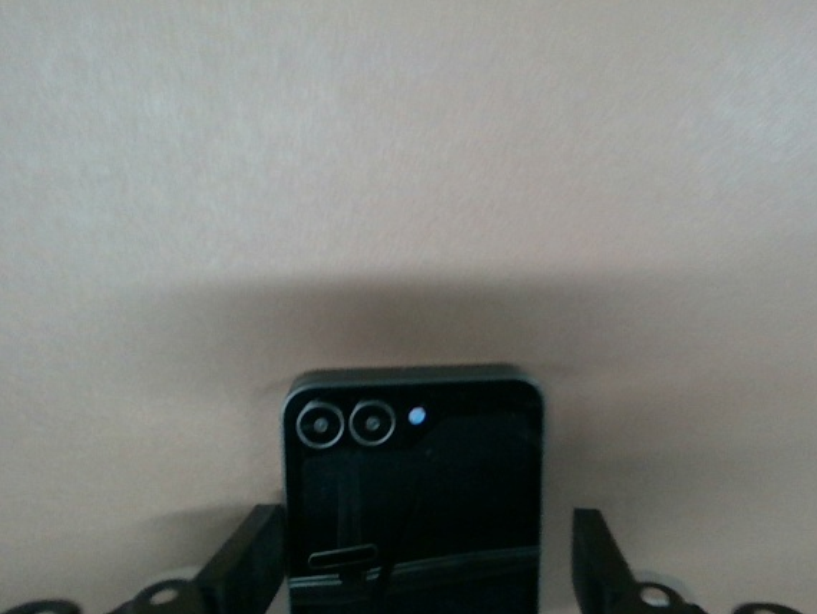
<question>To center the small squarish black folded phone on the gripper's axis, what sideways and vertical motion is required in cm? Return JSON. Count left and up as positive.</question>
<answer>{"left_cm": 0.2, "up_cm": 1.1}</answer>
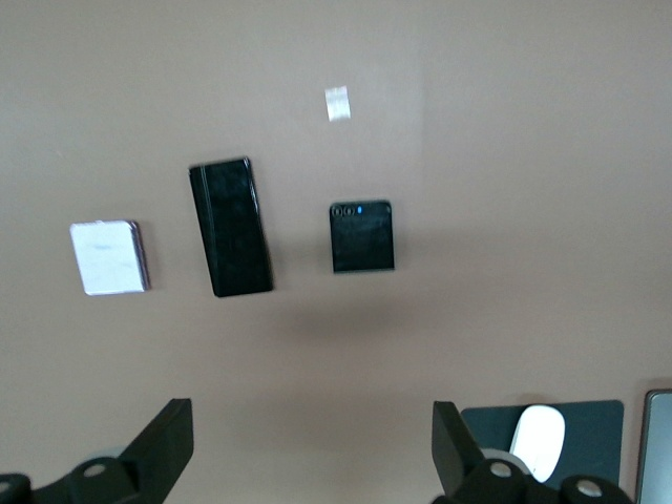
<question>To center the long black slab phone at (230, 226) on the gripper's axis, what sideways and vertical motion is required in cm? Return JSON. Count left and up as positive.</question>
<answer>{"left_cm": 11.7, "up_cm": 7.0}</answer>
